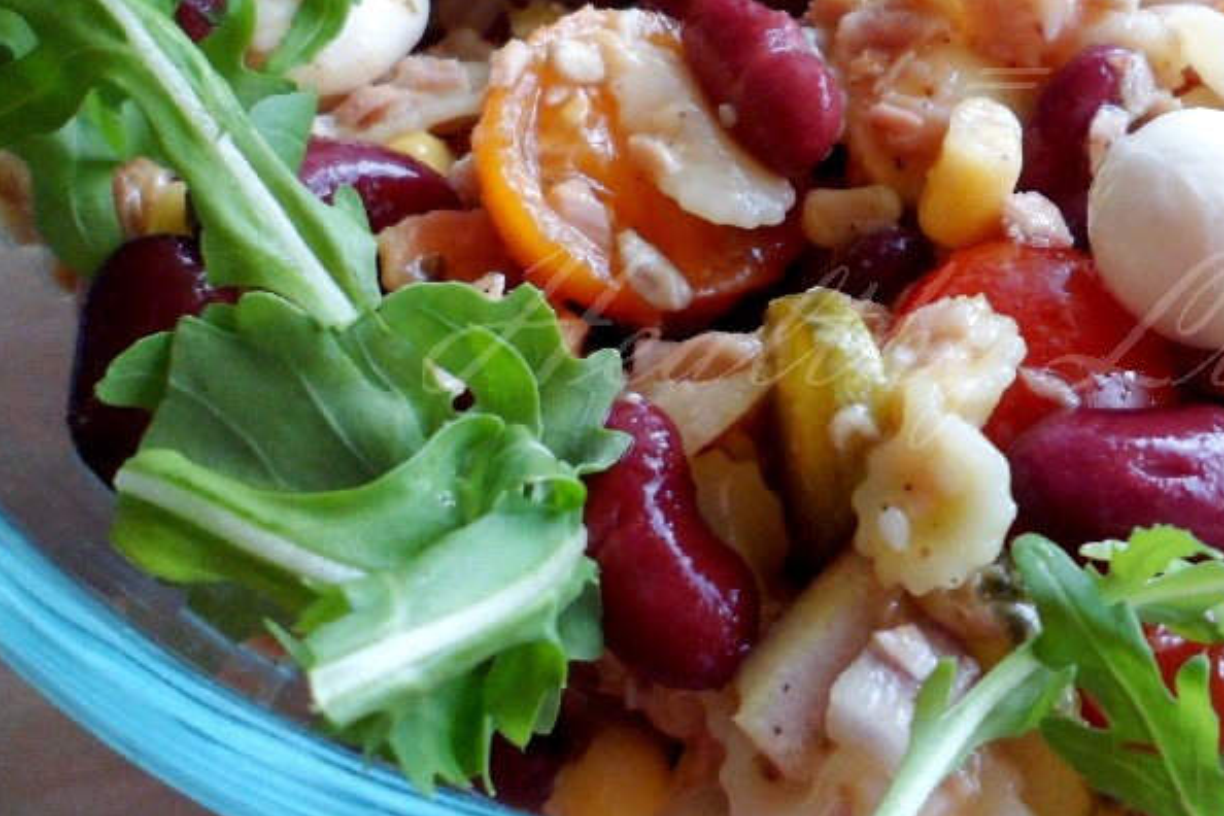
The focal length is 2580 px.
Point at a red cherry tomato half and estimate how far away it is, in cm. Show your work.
Location: (1062, 334)
Edge pixels: (942, 266), (1177, 400)
Span in the image = √((1177 - 942)² + (400 - 266)²) = 271 px
Physical span ≈ 1.9 cm
Distance = focal length · physical span / span in the image = 2580 · 1.9 / 271 = 18.1 cm
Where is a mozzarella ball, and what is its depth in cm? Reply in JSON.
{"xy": [1218, 229], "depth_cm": 17.5}
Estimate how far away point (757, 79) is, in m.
0.19
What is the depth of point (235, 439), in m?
0.16
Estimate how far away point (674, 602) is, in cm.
15.9
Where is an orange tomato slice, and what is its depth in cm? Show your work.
Location: (606, 196)
Edge pixels: (495, 66), (716, 316)
Span in the image = √((716 - 495)² + (316 - 66)²) = 334 px
Physical span ≈ 2.4 cm
Distance = focal length · physical span / span in the image = 2580 · 2.4 / 334 = 18.5 cm
